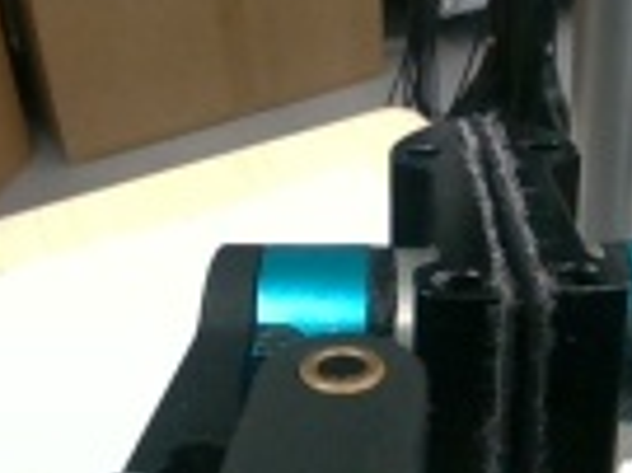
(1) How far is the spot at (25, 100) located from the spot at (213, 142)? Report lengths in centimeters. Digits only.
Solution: 39.6
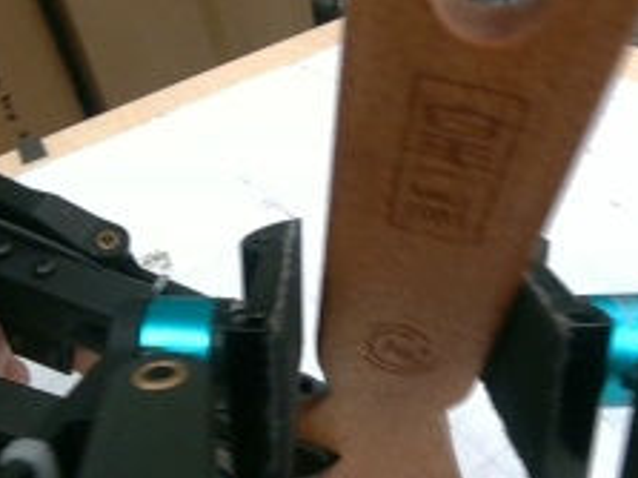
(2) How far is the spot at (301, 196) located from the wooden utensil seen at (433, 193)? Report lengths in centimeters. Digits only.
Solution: 30.4
